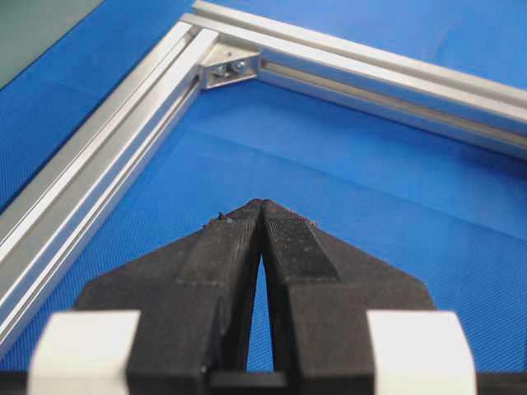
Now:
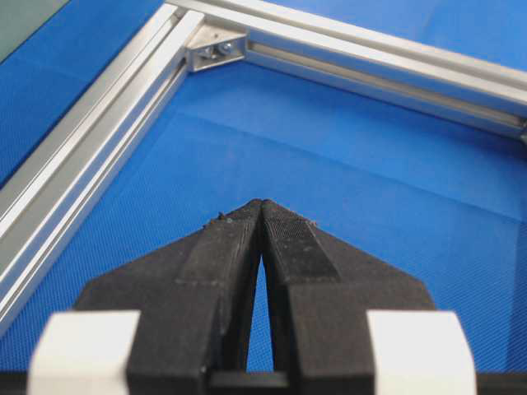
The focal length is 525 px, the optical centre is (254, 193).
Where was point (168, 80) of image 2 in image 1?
[181, 96]
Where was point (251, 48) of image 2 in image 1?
[264, 66]
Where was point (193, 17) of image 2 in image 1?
[207, 35]
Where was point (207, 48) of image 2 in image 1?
[220, 66]
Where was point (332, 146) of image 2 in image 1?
[343, 164]
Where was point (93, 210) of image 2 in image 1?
[104, 223]
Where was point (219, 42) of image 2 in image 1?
[232, 60]
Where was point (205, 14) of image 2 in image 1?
[219, 32]
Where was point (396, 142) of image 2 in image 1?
[408, 162]
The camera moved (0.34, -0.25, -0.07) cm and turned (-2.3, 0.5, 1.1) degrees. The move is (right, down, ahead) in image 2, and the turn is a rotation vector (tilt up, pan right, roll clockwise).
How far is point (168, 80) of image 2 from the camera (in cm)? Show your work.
In image 1: (181, 96)
Lens distortion: small
Without the rotation = (181, 96) rotated by (2.3, -0.5, -1.1) degrees = (174, 75)
Disparity in x = 174 - 168 = 6 px, too small to triangulate
Estimated depth ≈ 31.8 cm
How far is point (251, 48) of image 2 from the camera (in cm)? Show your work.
In image 1: (264, 66)
Lens distortion: small
Without the rotation = (264, 66) rotated by (2.3, -0.5, -1.1) degrees = (257, 43)
Disparity in x = 257 - 251 = 6 px, too small to triangulate
Estimated depth ≈ 33.9 cm
